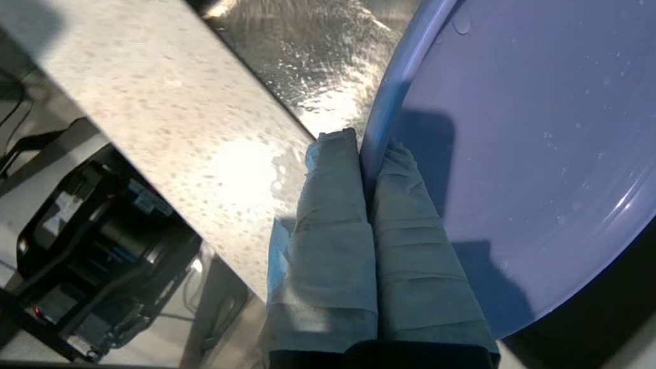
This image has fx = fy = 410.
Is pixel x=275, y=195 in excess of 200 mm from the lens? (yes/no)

Yes.

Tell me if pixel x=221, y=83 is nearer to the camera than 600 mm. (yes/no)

Yes.

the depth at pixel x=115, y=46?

Pixel x=115, y=46 sits about 27.3 cm away.

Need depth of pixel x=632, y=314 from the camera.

The camera is 33.6 cm from pixel x=632, y=314.

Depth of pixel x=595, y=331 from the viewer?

35.4 cm or so.

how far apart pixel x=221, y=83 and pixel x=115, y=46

Around 7.5 cm.

